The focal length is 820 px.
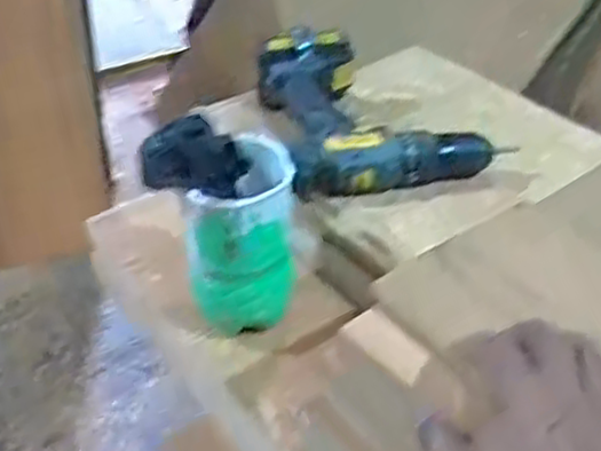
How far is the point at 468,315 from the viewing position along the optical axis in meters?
0.501

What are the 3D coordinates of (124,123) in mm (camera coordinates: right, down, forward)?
(-485, -283, 2288)

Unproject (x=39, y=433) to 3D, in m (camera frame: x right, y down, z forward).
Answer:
(-0.481, 0.383, 1.537)

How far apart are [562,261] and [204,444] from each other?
343mm

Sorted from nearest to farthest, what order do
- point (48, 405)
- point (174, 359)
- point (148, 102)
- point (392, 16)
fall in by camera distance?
point (174, 359) < point (48, 405) < point (392, 16) < point (148, 102)

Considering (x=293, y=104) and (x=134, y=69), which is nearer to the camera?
(x=293, y=104)

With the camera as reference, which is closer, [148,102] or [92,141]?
[92,141]

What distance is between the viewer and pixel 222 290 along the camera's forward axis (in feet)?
2.243

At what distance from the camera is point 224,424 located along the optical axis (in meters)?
0.695

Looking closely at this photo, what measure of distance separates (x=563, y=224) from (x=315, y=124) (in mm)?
343

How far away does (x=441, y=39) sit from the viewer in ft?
5.877

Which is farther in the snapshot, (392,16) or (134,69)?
(134,69)

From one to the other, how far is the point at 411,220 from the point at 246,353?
189 mm

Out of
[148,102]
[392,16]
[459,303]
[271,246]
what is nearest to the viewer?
[459,303]

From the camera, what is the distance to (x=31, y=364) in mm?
1640

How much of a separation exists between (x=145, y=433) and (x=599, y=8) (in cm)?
122.8

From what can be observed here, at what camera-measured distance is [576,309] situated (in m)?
0.496

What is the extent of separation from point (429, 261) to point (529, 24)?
125.0cm

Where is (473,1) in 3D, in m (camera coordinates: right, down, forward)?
(0.362, -0.469, 1.708)

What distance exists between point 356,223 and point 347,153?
0.211 ft

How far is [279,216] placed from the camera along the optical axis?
0.663 meters

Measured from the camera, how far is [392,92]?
95.8 centimetres

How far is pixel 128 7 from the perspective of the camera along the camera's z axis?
2679 millimetres
